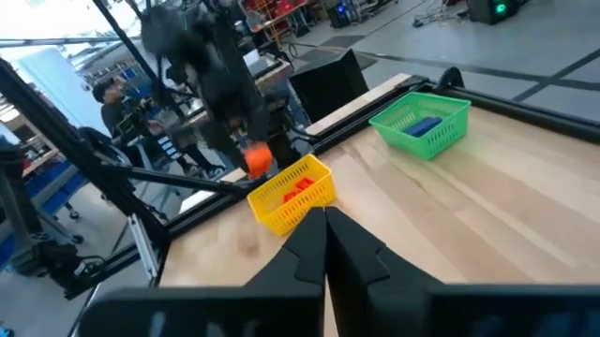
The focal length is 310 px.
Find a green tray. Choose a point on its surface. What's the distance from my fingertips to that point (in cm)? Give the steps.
Where the fingertips would meet: pixel (328, 218), depth ~ 10.9 cm
Green tray: pixel (417, 106), depth ~ 61.7 cm
Forward = object depth - fingertip depth = 61.7 - 10.9 = 50.8 cm
Right of the fingertips ~ 23.1 cm
Down from the fingertips ~ -14.1 cm
Total distance = sqrt(forward**2 + right**2 + down**2) = sqrt(50.8**2 + 23.1**2 + (-14.1)**2) = 57.6 cm
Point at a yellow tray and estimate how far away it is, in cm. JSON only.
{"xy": [277, 214], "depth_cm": 51.2}
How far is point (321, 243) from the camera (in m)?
0.07
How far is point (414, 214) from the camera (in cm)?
43.2
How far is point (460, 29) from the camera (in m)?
3.49
